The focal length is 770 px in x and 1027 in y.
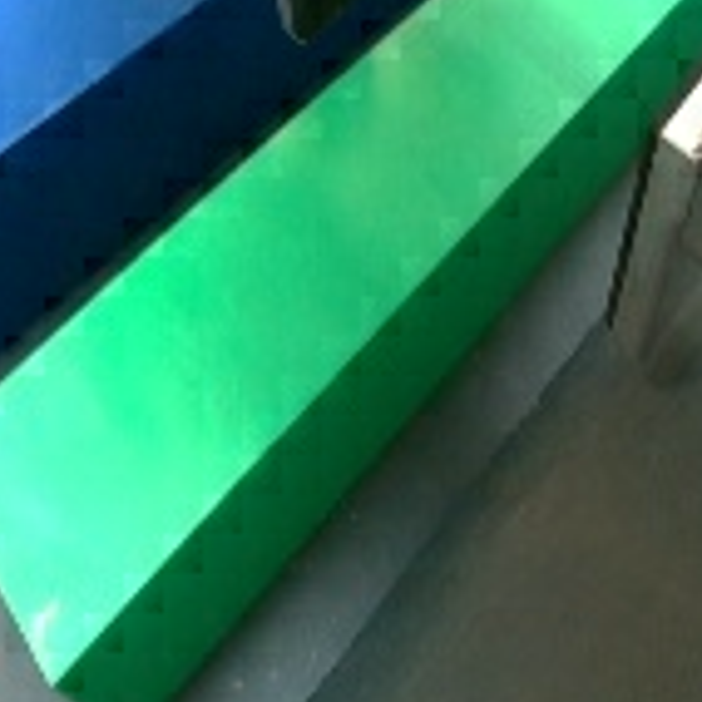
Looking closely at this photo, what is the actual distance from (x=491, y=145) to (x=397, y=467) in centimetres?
5.2

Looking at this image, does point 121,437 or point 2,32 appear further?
point 2,32

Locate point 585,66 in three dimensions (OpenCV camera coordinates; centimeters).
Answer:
(4.8, -4.3, 15.1)

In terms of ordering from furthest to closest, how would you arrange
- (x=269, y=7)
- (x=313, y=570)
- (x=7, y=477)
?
(x=269, y=7)
(x=313, y=570)
(x=7, y=477)

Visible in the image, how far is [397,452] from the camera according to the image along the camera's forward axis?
0.156m

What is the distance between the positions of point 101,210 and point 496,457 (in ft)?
0.311

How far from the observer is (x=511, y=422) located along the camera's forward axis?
0.529 feet

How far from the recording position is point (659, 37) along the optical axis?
159 millimetres

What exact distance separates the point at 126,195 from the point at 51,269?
0.020 metres

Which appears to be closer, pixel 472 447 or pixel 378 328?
pixel 378 328

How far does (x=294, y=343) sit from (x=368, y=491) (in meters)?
0.038

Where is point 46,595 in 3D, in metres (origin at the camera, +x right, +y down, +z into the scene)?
(-0.044, 0.026, 0.118)

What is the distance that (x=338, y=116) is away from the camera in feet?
0.486

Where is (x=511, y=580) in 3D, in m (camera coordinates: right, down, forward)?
(0.025, 0.027, 0.119)

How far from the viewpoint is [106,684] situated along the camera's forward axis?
0.123 m

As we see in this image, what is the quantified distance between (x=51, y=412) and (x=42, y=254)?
0.050 meters

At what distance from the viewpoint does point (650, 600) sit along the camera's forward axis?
0.099m

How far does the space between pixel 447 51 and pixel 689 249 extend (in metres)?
0.061

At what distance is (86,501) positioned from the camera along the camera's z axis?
0.122 meters

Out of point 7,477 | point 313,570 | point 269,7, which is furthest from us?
point 269,7

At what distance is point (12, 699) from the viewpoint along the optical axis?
14.7 cm

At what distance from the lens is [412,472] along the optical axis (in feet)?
0.520
